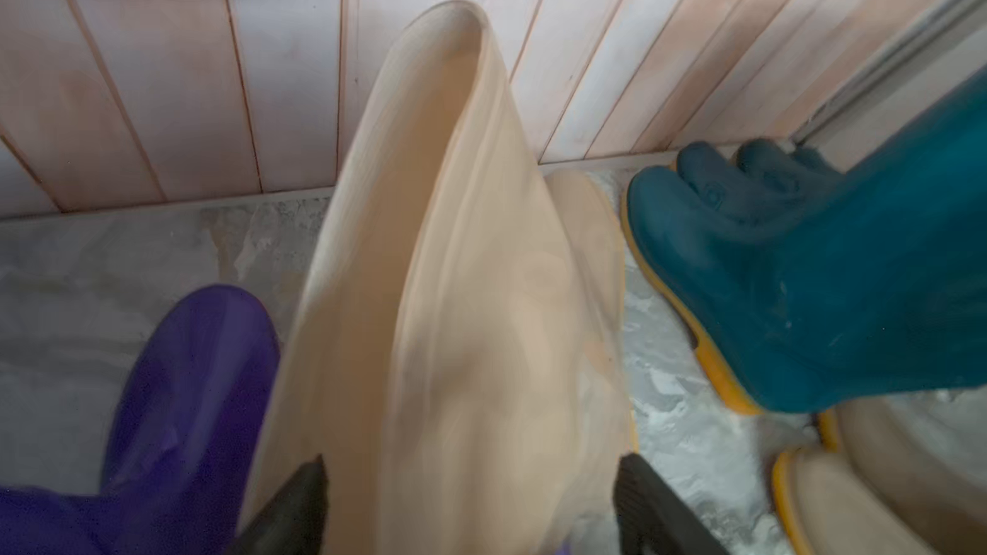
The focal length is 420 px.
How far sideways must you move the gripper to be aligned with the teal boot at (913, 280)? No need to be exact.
right: 11 in

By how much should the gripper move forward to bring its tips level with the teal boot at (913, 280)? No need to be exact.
roughly 6 in

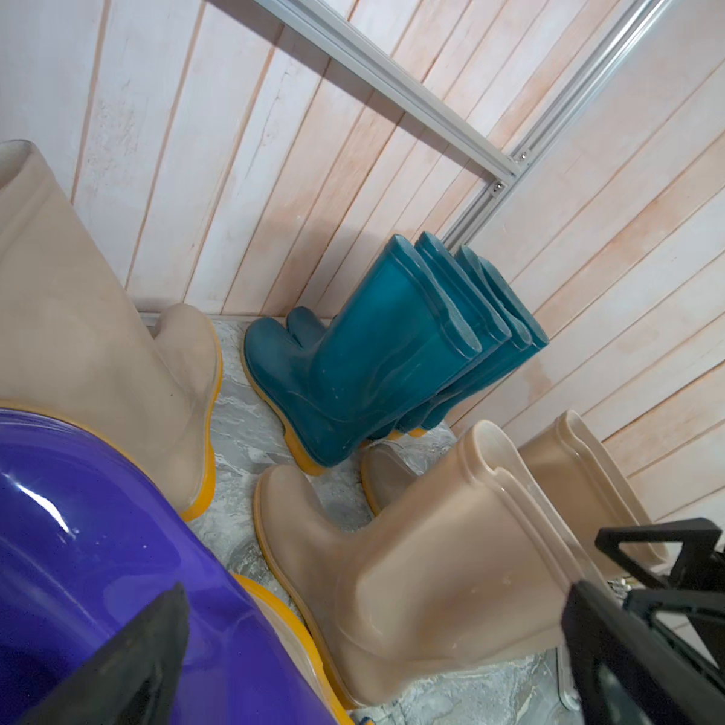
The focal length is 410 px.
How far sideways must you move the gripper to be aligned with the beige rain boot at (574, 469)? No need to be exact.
right: 8 in

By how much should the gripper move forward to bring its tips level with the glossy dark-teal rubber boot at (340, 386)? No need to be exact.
roughly 14 in

